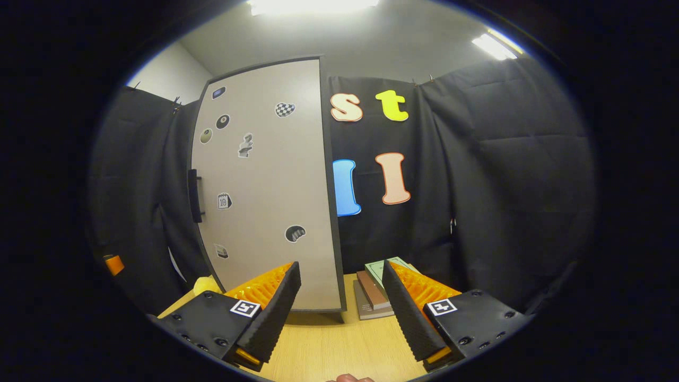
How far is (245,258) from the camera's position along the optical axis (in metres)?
0.360

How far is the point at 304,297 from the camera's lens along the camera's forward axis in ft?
1.259

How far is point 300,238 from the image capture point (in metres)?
0.361

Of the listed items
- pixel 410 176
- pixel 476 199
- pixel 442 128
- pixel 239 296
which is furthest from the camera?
pixel 410 176

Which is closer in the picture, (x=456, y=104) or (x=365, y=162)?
(x=456, y=104)

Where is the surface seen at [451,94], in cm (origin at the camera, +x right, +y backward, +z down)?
(59.2, -60.0, -61.2)

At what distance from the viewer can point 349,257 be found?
103.2 cm

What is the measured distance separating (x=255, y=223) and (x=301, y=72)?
0.445m

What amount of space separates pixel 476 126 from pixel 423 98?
0.432 metres

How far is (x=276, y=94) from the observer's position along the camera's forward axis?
0.324 m

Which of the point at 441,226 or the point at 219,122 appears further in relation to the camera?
the point at 441,226

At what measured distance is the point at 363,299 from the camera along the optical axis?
1.831ft

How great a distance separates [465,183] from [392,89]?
2.946ft

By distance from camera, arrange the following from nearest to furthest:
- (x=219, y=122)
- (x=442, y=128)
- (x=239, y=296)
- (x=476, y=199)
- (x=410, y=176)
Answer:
(x=239, y=296) → (x=219, y=122) → (x=476, y=199) → (x=442, y=128) → (x=410, y=176)

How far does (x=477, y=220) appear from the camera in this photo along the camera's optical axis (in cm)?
55.6

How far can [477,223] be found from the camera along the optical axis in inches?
21.85

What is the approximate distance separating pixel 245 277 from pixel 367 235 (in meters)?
0.787

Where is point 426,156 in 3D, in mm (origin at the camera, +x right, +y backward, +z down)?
(466, -816, -238)

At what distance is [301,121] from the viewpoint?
13.19 inches

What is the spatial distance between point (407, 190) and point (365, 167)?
305mm

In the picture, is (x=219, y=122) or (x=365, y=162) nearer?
(x=219, y=122)

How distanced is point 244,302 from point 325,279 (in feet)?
1.188

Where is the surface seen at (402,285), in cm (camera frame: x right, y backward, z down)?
(4.2, -9.4, 6.9)
